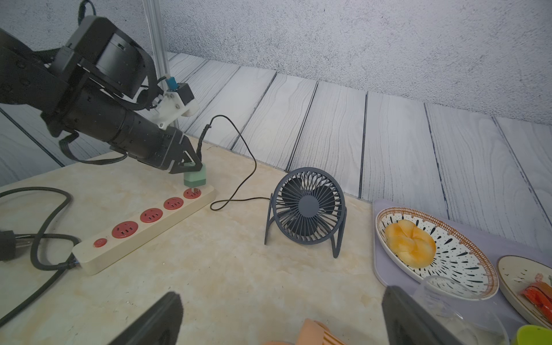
Question: Range to the green plug at pixel x=194, y=179? Roughly is fine.
Answer: ~16 inches

Question: Range to point x=256, y=160? Roughly is fine.
Answer: ~24 inches

Question: Range to point x=428, y=135? Roughly is fine.
Answer: ~19 inches

Question: Range to point x=337, y=335? Roughly is fine.
Answer: ~10 inches

